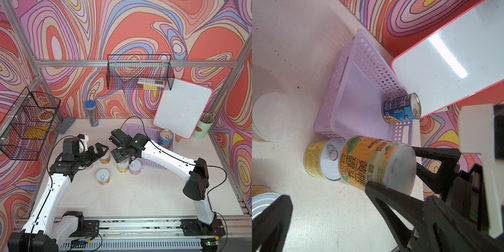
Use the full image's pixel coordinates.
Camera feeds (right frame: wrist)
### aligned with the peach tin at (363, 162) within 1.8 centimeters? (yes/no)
no

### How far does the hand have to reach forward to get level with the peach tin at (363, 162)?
8.8 centimeters

